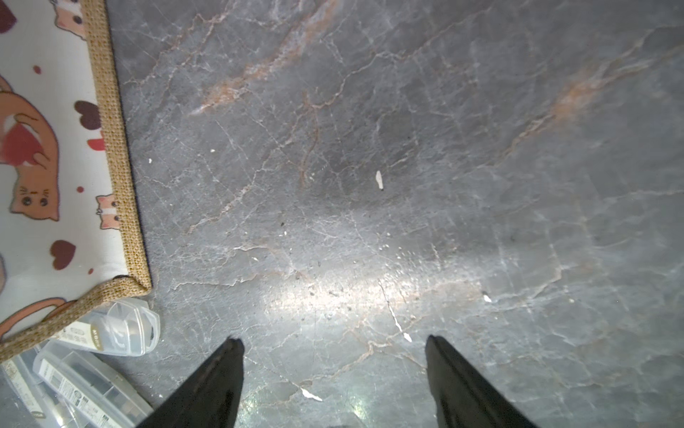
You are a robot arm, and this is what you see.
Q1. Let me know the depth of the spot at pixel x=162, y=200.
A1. ~15.7 centimetres

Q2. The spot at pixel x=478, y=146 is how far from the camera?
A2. ~11.1 centimetres

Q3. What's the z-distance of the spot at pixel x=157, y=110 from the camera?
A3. ~14.2 centimetres

